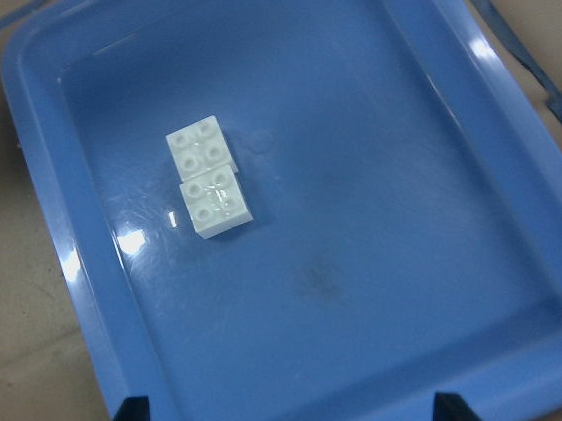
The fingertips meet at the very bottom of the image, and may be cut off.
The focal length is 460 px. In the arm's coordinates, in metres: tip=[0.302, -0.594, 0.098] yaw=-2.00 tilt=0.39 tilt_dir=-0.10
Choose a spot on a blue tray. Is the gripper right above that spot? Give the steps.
Blue tray: pixel (397, 272)
Where the gripper would land: (302, 388)
Error right in the image ≈ 0.056 m
Error up in the image ≈ 0.062 m
Image right, in the arm's axes = (cos(yaw), sin(yaw)) = (cos(-2.00), sin(-2.00)) = (-0.416, -0.909)
Image up, in the arm's axes = (-sin(yaw), cos(yaw)) = (0.909, -0.416)
Move = error right · image right + error up · image up = 0.056 · (-0.416, -0.909) + 0.062 · (0.909, -0.416) = (0.033, -0.077) m
Target = tip + move = (0.302, -0.594) + (0.033, -0.077) = (0.335, -0.671) m
Distance to move = √(0.033² + (-0.077)²) = 0.084 m
Lined up (within 0.02 m)? 0.084 ≥ 0.02, so no
